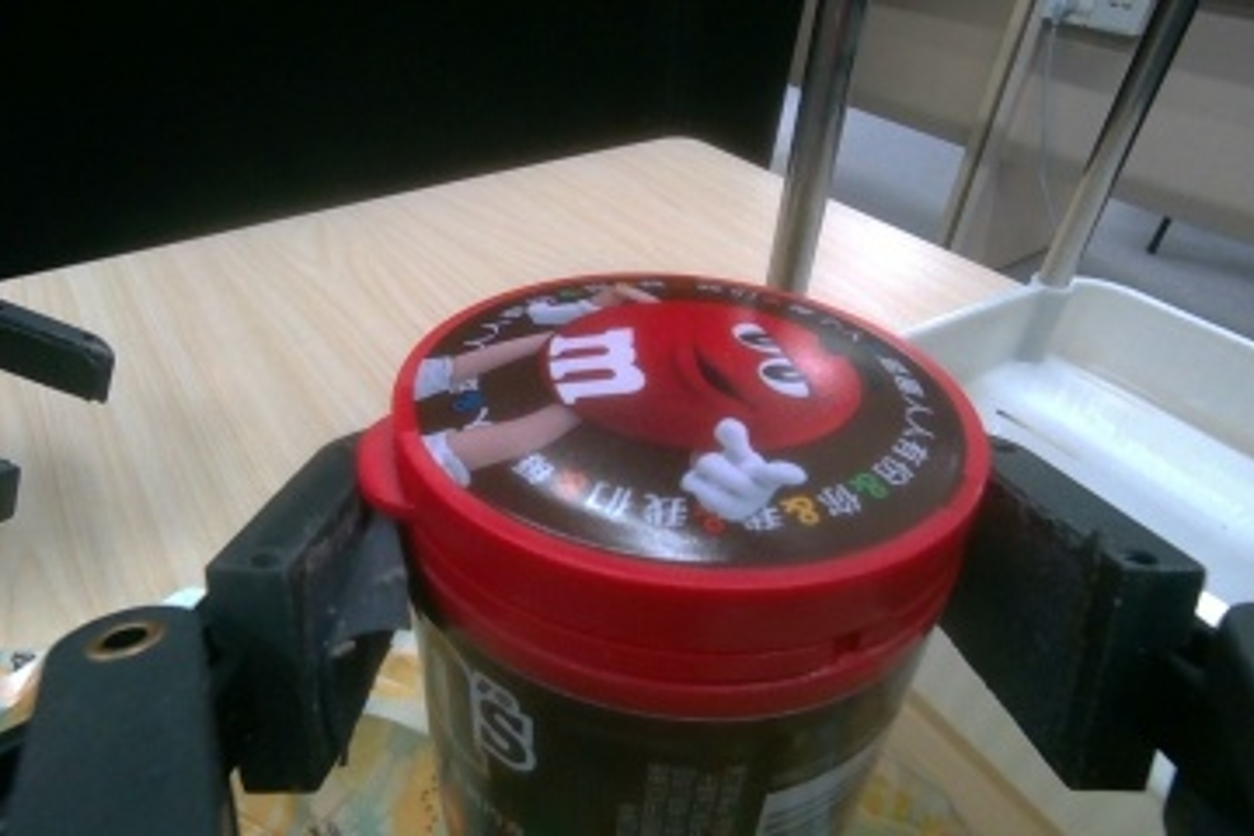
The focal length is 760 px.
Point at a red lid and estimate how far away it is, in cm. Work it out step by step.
Location: (674, 461)
Endpoints: (364, 482), (984, 482)
Size in the image = 984 - 364 = 620 px
Real size ≈ 6.2 cm
Distance = focal length · real size / size in the image = 760 · 6.2 / 620 = 7.6 cm
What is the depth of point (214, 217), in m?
0.774
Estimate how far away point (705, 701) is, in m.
0.065
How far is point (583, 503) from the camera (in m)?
0.066
